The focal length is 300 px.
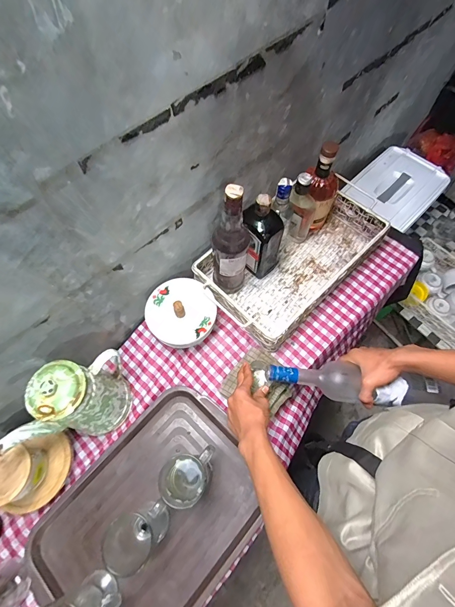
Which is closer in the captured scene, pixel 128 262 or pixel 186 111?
pixel 186 111

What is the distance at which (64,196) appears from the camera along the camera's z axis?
39.2 centimetres

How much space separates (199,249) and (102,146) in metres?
0.356

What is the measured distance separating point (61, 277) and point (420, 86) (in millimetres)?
1269

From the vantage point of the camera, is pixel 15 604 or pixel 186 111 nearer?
pixel 186 111

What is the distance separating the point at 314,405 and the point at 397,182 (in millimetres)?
825

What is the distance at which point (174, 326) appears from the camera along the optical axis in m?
0.638

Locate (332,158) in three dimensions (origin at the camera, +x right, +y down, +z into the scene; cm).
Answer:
(22.0, -30.1, 63.0)

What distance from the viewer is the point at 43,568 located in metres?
0.543

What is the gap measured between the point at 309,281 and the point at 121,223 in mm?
450

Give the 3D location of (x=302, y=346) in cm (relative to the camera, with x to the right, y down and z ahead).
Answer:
(16.7, 9.4, 67.2)

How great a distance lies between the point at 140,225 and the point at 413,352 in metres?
0.506

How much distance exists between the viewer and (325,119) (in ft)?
2.414

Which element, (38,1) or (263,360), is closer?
(38,1)

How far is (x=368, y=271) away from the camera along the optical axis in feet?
2.454

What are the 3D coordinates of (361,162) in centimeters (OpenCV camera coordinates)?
(48.0, -50.7, 108.6)

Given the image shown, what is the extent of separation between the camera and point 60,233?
41.9 cm

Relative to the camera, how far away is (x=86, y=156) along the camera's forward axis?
0.378 m

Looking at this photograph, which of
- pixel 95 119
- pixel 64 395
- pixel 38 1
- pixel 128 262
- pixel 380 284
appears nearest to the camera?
pixel 38 1

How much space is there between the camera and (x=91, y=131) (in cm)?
36.2

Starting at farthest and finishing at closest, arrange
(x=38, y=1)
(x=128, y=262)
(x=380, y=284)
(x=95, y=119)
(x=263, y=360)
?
(x=380, y=284), (x=263, y=360), (x=128, y=262), (x=95, y=119), (x=38, y=1)

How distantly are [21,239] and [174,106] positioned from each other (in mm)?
271

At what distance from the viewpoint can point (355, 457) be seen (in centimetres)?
43.6
